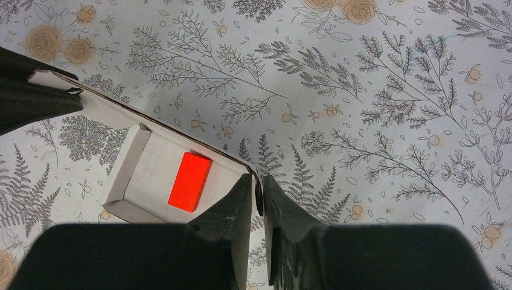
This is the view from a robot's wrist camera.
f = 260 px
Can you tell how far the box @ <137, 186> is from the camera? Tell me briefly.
0.256 meters, roughly.

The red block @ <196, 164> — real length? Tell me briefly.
0.051 meters.

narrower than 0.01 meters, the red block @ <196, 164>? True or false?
False.

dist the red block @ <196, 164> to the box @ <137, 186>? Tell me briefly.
Close to 0.070 meters.

